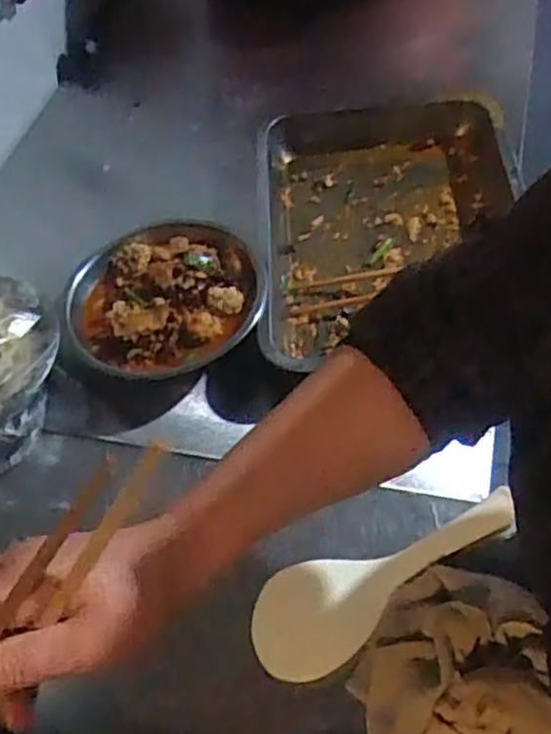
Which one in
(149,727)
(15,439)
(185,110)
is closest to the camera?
(149,727)

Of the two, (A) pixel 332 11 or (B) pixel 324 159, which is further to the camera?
(A) pixel 332 11

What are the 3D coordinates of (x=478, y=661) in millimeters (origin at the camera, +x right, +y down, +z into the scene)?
(135, 196, 474)

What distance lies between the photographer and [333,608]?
55.1 cm

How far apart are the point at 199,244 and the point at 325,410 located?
1.346 feet

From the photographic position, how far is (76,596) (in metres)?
0.334

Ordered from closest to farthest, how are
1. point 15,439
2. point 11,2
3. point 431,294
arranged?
1. point 431,294
2. point 15,439
3. point 11,2

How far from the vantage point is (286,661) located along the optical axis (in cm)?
53.1

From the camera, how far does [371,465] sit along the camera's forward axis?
420 mm

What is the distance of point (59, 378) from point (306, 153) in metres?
0.417

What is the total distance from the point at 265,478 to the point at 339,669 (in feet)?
0.667

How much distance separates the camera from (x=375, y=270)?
78.3cm

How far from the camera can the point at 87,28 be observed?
1.412 m

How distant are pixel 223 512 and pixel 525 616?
24.8 cm

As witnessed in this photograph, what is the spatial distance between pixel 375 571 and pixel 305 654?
0.273 feet

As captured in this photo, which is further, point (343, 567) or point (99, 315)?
point (99, 315)

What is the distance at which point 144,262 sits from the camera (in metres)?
0.768

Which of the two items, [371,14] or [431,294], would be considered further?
[371,14]

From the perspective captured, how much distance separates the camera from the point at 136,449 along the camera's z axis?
2.269ft

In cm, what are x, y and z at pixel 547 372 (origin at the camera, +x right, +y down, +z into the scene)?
(12.7, 0.3, 33.1)

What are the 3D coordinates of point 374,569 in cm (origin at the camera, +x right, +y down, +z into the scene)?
(7.8, 15.9, 56.5)

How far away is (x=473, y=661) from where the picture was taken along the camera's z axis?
1.558 ft

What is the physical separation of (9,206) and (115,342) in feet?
1.730
